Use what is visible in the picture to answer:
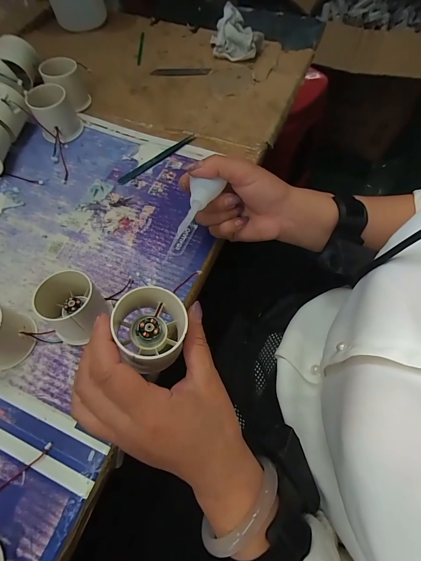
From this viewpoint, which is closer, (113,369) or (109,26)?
(113,369)

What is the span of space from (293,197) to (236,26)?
40.2 cm

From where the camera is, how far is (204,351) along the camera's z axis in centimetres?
21.4

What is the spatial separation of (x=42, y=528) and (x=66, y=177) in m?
0.37

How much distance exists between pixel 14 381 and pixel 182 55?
559 millimetres

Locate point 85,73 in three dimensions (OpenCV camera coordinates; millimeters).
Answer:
(-203, -335, 469)

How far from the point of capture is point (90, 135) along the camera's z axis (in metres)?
0.42

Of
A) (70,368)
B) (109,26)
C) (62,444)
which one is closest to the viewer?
(62,444)

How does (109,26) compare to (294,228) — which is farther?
(109,26)

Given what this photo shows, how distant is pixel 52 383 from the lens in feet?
0.88

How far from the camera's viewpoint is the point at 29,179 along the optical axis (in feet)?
1.24

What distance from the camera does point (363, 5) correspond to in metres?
1.23

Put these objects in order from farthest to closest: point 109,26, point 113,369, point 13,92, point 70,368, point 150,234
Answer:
point 109,26 → point 13,92 → point 150,234 → point 70,368 → point 113,369

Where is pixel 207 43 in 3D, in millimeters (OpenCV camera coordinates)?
(-6, -425, 519)

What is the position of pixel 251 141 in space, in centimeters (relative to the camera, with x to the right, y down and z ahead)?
(5.7, -19.5, 40.5)

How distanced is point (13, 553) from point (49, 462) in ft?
0.19

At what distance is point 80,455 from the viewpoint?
24.1 centimetres

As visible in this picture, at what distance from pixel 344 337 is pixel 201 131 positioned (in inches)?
13.23

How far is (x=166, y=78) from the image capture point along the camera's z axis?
47.9cm

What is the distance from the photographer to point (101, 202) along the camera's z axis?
1.189ft

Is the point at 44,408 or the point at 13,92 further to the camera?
the point at 13,92

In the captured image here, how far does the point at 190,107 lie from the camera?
0.44m

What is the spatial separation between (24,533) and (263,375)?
0.25m
